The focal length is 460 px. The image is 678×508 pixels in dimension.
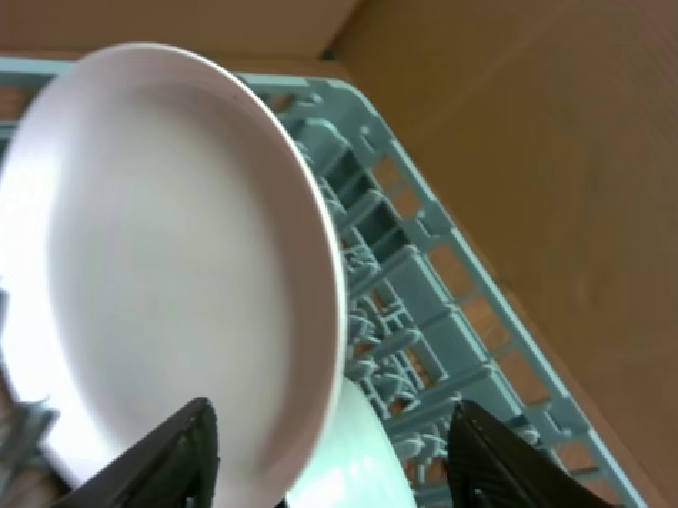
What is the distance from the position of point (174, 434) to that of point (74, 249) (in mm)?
165

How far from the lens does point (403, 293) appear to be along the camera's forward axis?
0.427 metres

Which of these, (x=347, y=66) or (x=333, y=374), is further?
(x=347, y=66)

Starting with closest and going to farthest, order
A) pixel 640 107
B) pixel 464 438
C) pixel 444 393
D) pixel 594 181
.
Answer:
pixel 464 438
pixel 444 393
pixel 640 107
pixel 594 181

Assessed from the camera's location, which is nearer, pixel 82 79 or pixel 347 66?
pixel 82 79

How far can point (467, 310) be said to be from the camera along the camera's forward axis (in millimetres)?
405

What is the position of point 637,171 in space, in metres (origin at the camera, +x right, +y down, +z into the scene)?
(0.317, -0.087, 0.493)

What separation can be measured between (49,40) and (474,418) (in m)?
0.418

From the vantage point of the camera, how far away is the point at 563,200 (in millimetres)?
544

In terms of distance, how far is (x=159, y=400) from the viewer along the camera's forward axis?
190 millimetres

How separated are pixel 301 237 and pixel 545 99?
481mm

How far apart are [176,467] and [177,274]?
4.87 inches

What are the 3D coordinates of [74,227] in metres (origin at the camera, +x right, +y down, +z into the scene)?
(-0.119, -0.012, 0.206)

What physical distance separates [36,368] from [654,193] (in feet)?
1.839

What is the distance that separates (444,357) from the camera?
0.414 metres

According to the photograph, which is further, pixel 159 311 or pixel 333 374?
pixel 159 311

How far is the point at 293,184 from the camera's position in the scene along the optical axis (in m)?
0.145

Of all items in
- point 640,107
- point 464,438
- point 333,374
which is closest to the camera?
point 464,438

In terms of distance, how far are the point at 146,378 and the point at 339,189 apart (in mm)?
288

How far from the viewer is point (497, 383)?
389mm

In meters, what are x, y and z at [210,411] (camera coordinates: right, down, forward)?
(-0.025, 0.031, 0.091)

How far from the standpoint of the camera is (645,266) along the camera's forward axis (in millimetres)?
512

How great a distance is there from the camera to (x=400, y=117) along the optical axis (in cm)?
63.7
